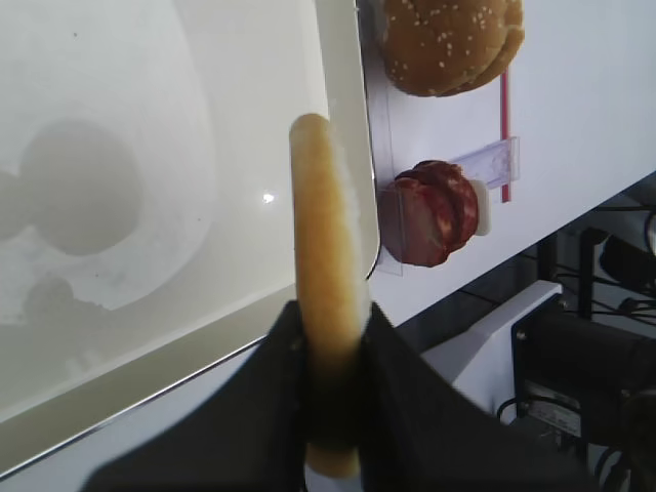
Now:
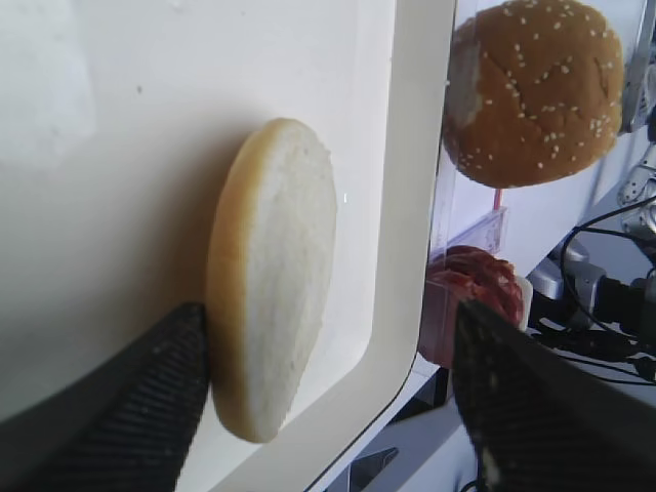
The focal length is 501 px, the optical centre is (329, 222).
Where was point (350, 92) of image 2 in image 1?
[269, 28]
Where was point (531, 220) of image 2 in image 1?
[569, 155]
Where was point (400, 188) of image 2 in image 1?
[340, 106]
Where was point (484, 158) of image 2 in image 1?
[401, 69]
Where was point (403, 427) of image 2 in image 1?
[434, 353]
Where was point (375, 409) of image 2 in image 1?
hidden
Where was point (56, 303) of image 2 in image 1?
[33, 168]
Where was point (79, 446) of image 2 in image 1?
on the gripper
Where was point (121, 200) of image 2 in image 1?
[69, 103]
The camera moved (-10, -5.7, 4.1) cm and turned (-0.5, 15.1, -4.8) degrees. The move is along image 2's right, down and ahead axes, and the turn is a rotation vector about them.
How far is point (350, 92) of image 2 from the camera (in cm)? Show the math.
Match in image 1: (269, 28)
Lens distortion: small
Corrected for the turn = (269, 28) rotated by (0.5, -15.1, 4.8) degrees = (145, 0)
Parallax in x = 145 - 350 = -205 px
Pixels from centre = 145 - 329 = -184 px
Depth = (focal length × move right - pixels from centre × move ahead) / parallax = (501 × (-10) - (-184) × 4.1) / (-205) = (-5010 - (-754.4)) / (-205) = -4255.6 / (-205) = 20.8 cm
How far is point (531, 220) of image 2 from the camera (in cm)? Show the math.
Match in image 1: (569, 155)
Lens distortion: small
Corrected for the turn = (569, 155) rotated by (0.5, -15.1, 4.8) degrees = (426, 170)
Parallax in x = 426 - 531 = -105 px
Pixels from centre = 426 - 329 = 97 px
Depth = (focal length × move right - pixels from centre × move ahead) / parallax = (501 × (-10) - 97 × 4.1) / (-105) = (-5010 - 397.7) / (-105) = -5407.7 / (-105) = 51.5 cm
